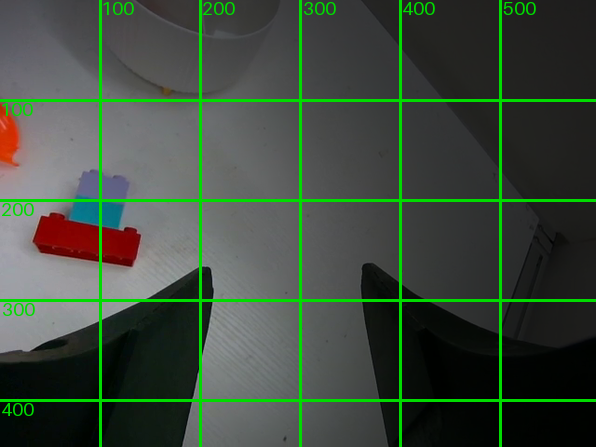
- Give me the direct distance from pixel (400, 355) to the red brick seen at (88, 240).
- 23.5 cm
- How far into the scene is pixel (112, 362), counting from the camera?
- 7.0 cm
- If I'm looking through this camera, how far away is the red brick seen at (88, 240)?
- 25.2 cm
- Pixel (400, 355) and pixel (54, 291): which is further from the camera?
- Pixel (54, 291)
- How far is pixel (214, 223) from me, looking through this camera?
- 33.0 cm
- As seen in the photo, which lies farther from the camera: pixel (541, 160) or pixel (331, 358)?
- Pixel (541, 160)
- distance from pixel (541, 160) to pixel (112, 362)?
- 65.3 cm
